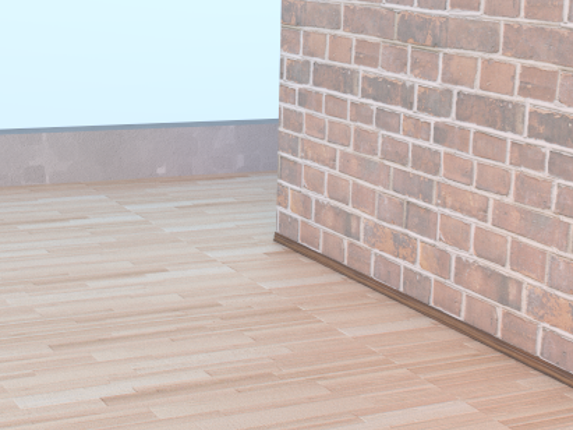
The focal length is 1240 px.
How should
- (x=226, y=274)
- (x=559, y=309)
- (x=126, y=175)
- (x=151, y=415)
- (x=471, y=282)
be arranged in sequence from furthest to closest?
(x=126, y=175), (x=226, y=274), (x=471, y=282), (x=559, y=309), (x=151, y=415)

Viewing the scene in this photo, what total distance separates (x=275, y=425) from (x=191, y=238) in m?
1.14

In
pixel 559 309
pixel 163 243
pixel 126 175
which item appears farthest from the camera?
pixel 126 175

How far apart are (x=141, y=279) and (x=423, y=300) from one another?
565mm

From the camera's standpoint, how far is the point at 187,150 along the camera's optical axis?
354cm

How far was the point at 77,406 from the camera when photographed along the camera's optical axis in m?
1.76

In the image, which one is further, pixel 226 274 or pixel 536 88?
pixel 226 274

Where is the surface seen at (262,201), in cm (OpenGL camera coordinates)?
(-6, 3, -322)

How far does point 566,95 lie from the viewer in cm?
186

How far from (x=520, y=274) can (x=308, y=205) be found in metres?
0.74

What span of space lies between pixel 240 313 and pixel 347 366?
33cm

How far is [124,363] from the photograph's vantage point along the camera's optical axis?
6.39ft

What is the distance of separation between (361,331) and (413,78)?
1.53ft

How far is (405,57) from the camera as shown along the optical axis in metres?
2.26

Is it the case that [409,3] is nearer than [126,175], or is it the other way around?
[409,3]

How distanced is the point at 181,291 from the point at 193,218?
2.13 ft

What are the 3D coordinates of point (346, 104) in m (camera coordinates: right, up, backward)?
(0.12, 0.22, -2.46)

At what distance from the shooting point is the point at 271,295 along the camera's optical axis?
7.72 feet

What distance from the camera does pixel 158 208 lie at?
310 cm

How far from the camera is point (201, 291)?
2.37 meters

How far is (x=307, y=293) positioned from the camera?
2.37 metres

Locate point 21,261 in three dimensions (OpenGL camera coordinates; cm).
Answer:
(-54, -10, -255)
